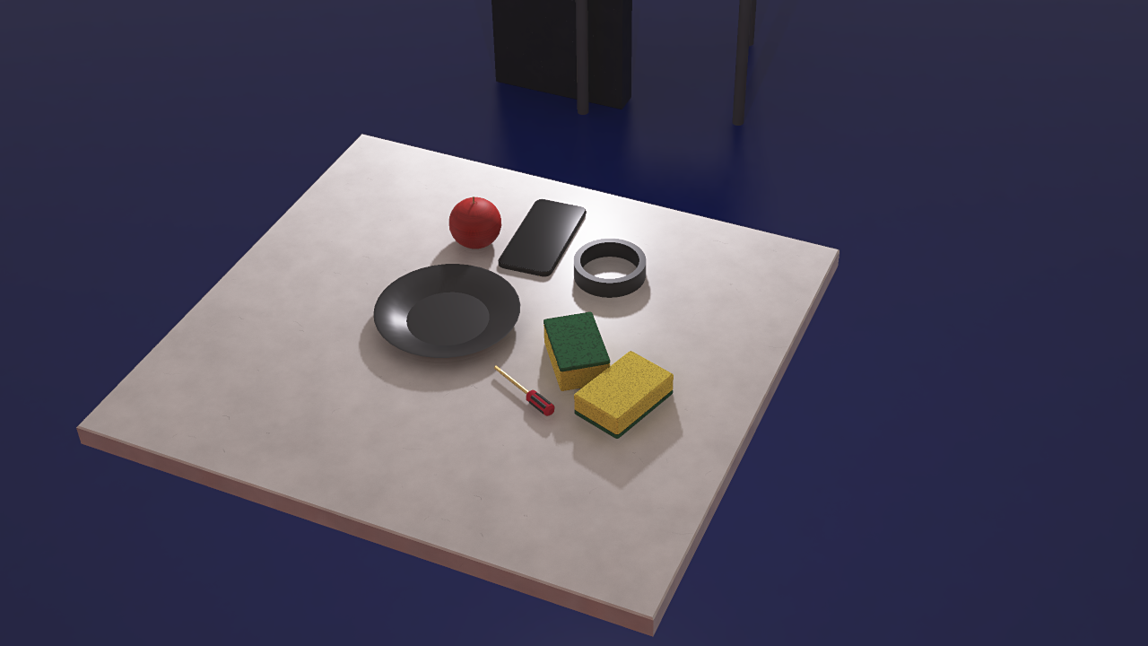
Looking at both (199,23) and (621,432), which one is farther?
(199,23)

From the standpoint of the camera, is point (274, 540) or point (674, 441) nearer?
point (674, 441)

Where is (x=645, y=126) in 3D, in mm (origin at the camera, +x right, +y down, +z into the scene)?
(173, -474, 3738)

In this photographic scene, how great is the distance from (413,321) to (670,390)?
1.118 ft

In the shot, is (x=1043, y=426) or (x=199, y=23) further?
(x=199, y=23)

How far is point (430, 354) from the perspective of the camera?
1851mm

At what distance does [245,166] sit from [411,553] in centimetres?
214.7

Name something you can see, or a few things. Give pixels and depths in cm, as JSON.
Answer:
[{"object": "screwdriver", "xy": [532, 396], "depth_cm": 179.6}, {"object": "sponge", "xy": [575, 349], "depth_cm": 182.4}]

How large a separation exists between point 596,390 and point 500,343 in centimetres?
17.1

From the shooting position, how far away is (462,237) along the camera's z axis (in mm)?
2004

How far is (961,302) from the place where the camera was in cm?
321.3

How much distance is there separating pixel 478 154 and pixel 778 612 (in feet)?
4.90

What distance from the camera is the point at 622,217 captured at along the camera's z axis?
208.5cm

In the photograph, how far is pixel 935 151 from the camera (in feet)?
11.94

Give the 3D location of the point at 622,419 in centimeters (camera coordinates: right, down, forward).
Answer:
(5.5, 10.9, 174.9)

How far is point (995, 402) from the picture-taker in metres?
2.98

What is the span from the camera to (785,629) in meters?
2.57

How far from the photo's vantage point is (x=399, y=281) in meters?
1.96
